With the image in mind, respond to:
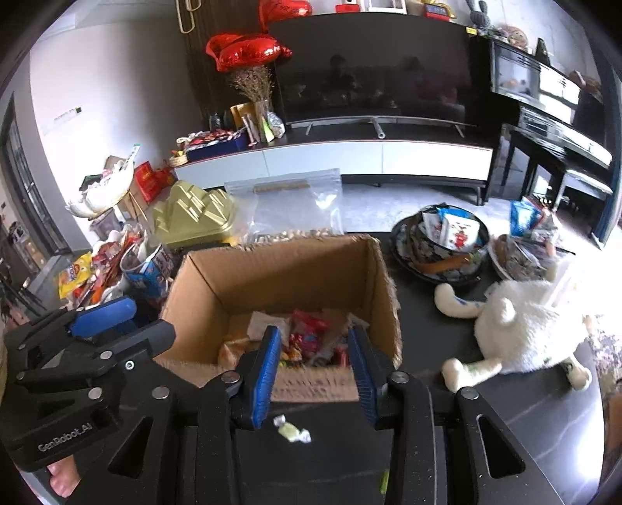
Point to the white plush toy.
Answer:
[525, 323]

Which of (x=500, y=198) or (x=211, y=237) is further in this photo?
(x=500, y=198)

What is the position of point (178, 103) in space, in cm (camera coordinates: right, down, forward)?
(-178.8, -214.9, 220.3)

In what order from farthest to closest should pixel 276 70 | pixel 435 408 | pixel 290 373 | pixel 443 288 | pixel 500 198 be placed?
pixel 500 198 > pixel 276 70 > pixel 443 288 > pixel 290 373 > pixel 435 408

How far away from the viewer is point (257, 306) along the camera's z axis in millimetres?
360

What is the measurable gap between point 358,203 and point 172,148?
2.501 meters

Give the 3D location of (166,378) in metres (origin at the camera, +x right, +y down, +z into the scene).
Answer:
(-0.247, 0.185, 0.314)

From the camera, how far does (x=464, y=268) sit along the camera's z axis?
0.349 meters

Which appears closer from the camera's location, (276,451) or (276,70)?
(276,451)

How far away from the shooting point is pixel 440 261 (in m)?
0.351

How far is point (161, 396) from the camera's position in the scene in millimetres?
62

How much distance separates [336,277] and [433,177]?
119.5 centimetres

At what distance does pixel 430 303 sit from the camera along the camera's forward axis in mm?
359

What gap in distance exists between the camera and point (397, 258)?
0.422 m

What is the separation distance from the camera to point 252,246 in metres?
0.279

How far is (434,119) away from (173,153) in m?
1.689

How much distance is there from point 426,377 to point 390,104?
4.755 ft

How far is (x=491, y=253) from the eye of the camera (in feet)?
1.257
